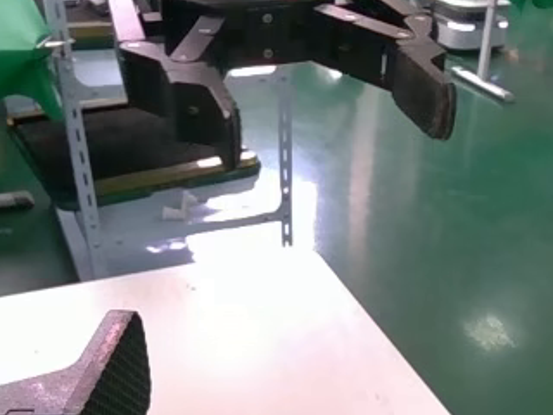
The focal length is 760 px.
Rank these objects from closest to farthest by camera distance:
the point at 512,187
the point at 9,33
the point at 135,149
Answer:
the point at 9,33 → the point at 135,149 → the point at 512,187

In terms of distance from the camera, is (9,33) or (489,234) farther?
(489,234)

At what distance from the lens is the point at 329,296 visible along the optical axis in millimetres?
966

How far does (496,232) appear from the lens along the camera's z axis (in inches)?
90.10

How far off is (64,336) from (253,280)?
24.7 cm

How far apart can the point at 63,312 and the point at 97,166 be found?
0.98 meters

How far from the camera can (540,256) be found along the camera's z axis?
2.16 m

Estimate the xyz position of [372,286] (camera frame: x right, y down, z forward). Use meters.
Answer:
(0.268, 0.219, 2.069)

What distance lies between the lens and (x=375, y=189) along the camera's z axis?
2.58 metres

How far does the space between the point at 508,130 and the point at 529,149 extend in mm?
185

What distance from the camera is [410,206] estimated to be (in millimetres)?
2464

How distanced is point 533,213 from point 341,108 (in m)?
1.12

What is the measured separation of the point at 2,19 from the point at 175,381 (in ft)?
3.32

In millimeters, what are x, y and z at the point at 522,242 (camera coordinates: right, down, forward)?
(745, 106, 2226)

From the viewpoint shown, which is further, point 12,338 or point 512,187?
point 512,187

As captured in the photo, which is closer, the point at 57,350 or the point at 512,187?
the point at 57,350

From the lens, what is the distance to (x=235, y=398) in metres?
0.81

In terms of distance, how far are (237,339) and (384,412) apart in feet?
0.69

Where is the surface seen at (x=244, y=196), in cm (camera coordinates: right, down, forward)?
(-8.0, -2.6, 202.3)

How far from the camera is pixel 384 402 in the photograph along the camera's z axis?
785 millimetres

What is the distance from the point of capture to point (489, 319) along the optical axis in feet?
6.23

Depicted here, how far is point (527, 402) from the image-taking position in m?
1.62

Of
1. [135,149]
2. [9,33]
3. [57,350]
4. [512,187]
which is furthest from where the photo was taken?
[512,187]
